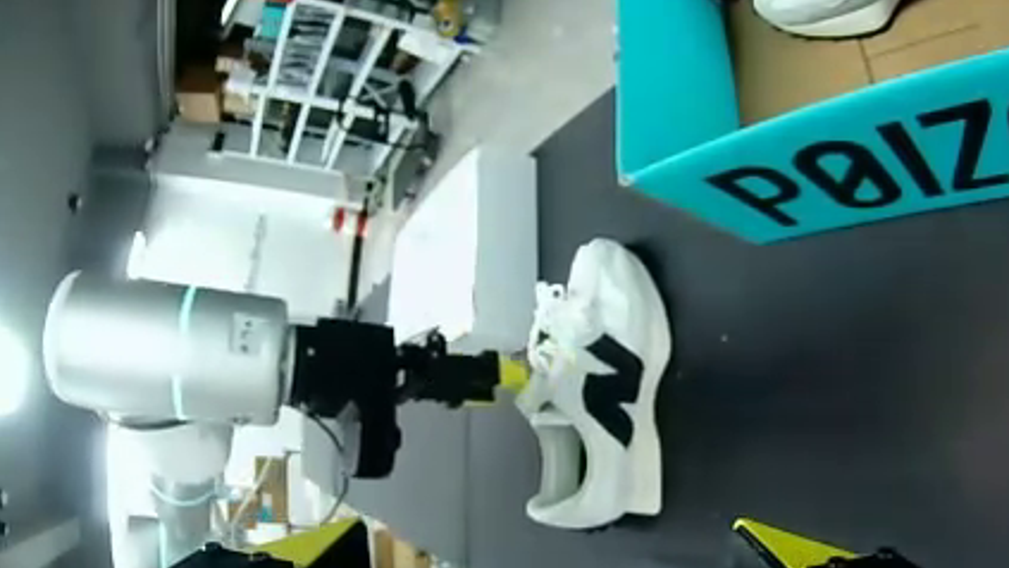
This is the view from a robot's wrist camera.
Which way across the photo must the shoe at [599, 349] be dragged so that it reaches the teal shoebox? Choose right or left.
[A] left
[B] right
B
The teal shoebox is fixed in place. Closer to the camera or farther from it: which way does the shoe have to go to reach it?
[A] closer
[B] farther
A
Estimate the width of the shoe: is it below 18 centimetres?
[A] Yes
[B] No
A
